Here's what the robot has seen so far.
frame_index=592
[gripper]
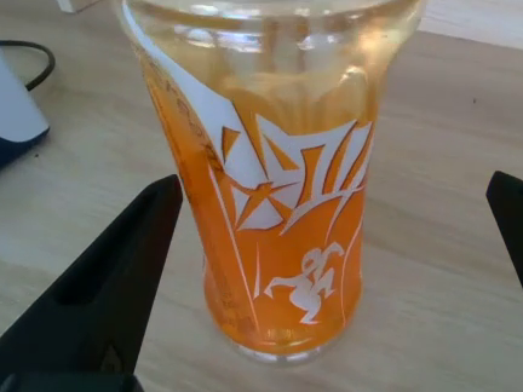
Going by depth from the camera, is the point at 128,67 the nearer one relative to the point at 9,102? no
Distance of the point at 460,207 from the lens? about 21.3 cm
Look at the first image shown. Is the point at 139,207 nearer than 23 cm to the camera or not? yes
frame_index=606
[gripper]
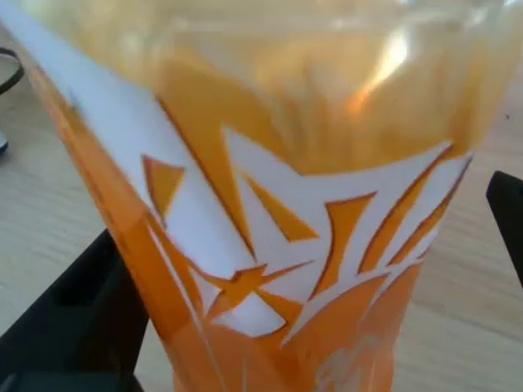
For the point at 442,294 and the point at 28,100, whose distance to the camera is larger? the point at 28,100
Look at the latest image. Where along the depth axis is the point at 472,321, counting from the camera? about 14.9 cm
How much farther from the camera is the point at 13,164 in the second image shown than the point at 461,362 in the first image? 8.2 cm
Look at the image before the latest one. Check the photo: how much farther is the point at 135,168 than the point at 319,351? about 8.7 cm
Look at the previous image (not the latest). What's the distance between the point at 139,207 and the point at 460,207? about 18.0 cm
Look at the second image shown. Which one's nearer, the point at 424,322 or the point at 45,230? the point at 424,322
